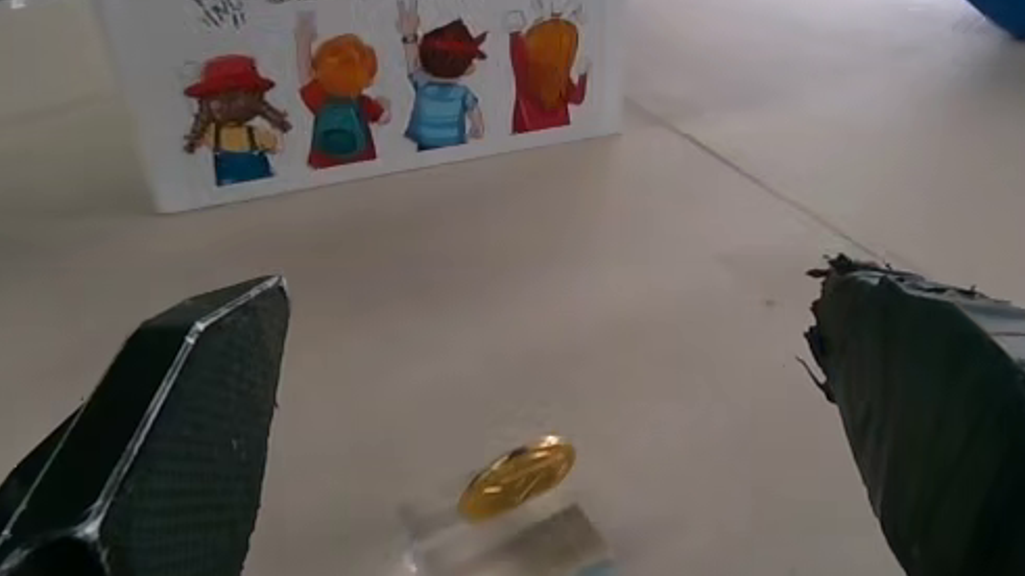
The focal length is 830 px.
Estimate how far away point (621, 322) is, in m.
0.219
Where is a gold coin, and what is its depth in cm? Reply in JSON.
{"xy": [533, 468], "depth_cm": 15.7}
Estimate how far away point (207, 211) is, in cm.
27.0
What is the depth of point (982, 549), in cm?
7.0
